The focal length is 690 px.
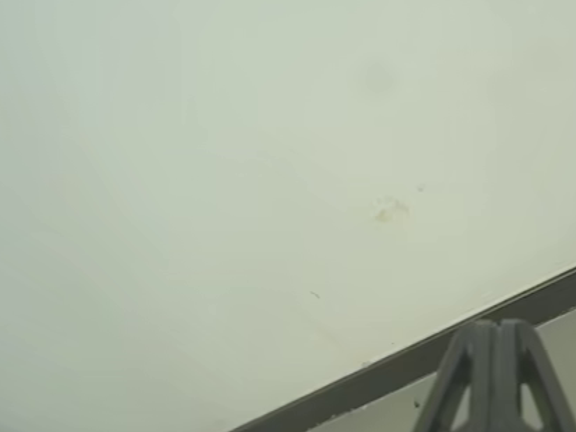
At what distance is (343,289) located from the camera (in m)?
0.711

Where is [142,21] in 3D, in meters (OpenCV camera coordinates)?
(-0.097, -0.139, 0.584)

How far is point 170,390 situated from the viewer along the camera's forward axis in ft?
2.794

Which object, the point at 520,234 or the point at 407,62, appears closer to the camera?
the point at 407,62

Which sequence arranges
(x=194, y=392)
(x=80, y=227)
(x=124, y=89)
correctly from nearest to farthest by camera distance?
(x=124, y=89), (x=80, y=227), (x=194, y=392)

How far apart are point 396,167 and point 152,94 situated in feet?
0.645

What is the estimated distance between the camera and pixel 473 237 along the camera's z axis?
2.097 feet

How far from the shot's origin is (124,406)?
880 millimetres

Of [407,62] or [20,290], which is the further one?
[20,290]

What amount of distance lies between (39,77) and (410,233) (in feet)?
1.025

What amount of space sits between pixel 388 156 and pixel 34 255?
0.357 m

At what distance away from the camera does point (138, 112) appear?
633mm

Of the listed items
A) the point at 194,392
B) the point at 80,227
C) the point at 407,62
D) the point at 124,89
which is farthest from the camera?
the point at 194,392

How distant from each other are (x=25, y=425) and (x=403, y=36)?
674 millimetres

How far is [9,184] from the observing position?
705mm

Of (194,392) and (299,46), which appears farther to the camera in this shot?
(194,392)

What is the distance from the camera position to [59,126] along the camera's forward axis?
0.656 metres

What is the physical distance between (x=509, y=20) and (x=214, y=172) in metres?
0.283

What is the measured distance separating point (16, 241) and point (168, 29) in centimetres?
28.0

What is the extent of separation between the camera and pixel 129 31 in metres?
0.591

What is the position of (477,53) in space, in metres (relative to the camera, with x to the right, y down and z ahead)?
(0.143, -0.128, 0.534)

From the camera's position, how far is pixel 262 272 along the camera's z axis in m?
0.715

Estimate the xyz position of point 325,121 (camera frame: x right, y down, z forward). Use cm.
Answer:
(3.3, -7.7, 60.0)
